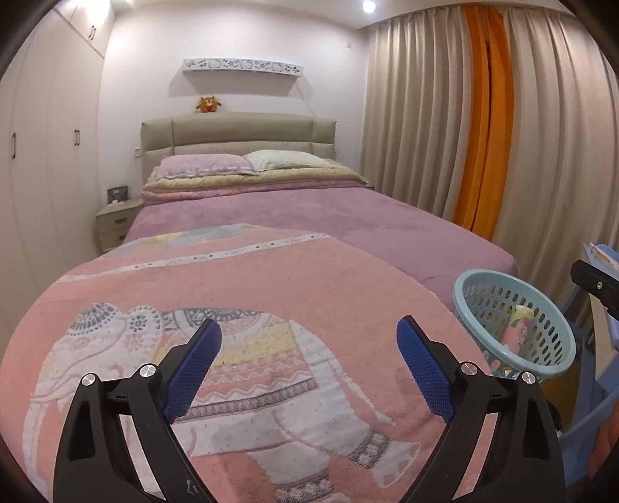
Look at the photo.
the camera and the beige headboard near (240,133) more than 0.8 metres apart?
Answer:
Yep
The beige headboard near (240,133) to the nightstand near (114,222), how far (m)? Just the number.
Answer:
1.29
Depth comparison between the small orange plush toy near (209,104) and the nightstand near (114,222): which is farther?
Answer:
small orange plush toy
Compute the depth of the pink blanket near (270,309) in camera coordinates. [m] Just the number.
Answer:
0.24
